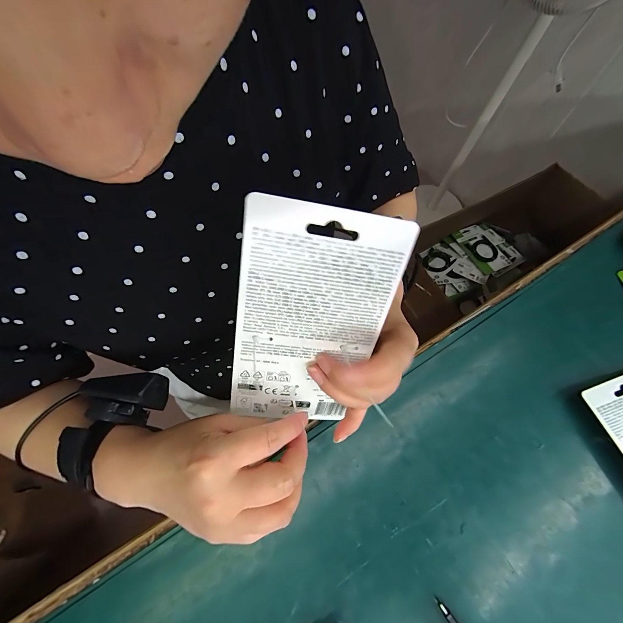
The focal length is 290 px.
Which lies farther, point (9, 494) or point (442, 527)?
point (9, 494)

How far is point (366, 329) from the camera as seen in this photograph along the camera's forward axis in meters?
0.21

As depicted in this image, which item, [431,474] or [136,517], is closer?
[431,474]

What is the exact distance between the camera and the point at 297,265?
0.18 meters

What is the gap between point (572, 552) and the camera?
271 millimetres

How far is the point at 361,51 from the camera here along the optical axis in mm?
214

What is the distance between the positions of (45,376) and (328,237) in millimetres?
296

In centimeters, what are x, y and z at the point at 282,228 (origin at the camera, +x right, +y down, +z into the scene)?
(-1.7, -4.7, 16.6)

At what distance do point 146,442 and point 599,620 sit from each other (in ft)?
1.34

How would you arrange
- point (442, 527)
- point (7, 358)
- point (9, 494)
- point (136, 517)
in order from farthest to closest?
point (136, 517) → point (9, 494) → point (442, 527) → point (7, 358)

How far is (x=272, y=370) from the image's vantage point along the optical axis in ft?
0.73

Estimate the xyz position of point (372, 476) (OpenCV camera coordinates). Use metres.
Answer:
(0.061, 0.165, 0.294)

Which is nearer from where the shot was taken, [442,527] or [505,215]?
[442,527]

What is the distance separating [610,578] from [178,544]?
0.39m

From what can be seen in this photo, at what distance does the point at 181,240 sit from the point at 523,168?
1170mm

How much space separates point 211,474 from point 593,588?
0.35 meters

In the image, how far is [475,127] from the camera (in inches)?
36.76

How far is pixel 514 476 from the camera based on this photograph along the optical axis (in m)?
0.29

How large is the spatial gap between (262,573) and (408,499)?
0.490 ft

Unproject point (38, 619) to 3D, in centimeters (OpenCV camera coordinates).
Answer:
(-23.1, 26.1, 24.9)

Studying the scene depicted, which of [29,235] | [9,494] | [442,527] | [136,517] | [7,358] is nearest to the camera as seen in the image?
[29,235]

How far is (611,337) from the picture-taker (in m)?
0.36

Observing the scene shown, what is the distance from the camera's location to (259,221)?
6.43 inches
